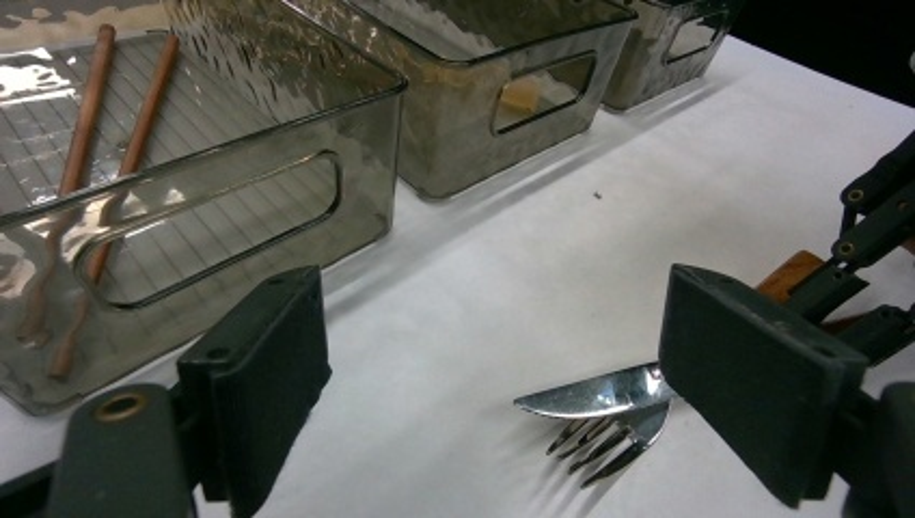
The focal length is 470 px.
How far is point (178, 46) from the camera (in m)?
0.31
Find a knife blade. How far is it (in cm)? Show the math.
Pixel: (631, 389)
Edges: (590, 377), (599, 415)
Size in the image = √((599 − 590)² + (415 − 377)²) = 39 px
Real size ≈ 1.5 cm
Depth = focal length × real size / size in the image = 470 × 1.5 / 39 = 18.1 cm
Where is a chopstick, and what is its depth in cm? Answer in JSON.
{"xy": [61, 361], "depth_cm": 13.9}
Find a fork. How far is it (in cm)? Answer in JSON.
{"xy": [637, 426], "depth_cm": 17.4}
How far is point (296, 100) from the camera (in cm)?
24.0
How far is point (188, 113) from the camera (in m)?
0.27
